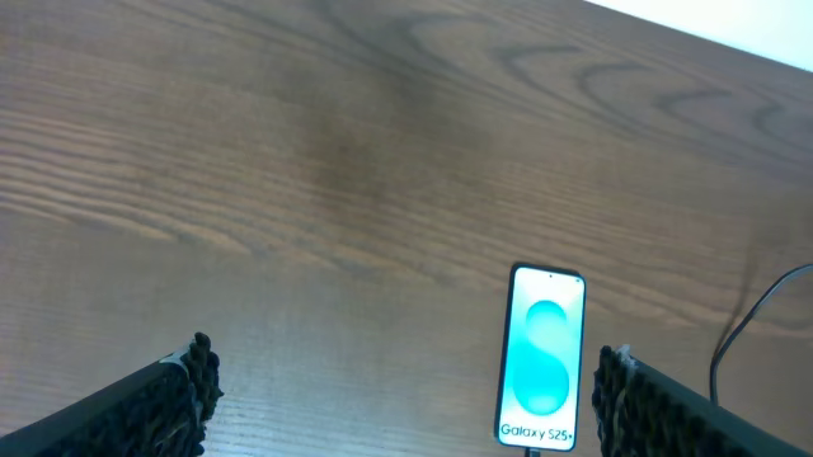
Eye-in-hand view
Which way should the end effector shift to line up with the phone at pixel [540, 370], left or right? From what I can see, right.
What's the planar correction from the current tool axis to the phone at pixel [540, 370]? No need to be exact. It's 12 cm to the right and 21 cm down.
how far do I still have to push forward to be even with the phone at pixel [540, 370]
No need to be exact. The phone at pixel [540, 370]: 21 cm.
